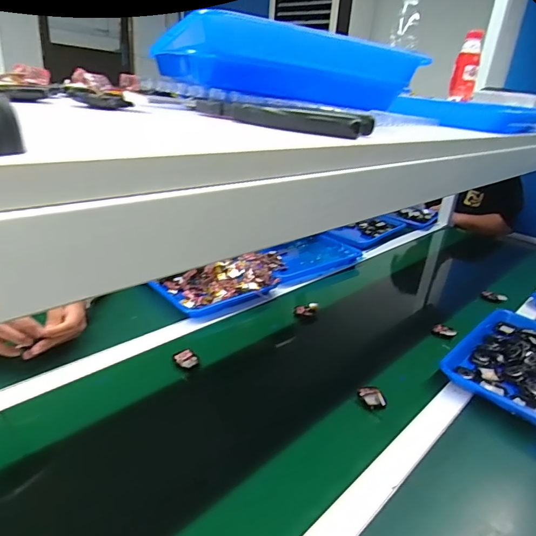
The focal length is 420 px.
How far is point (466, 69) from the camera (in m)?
1.123
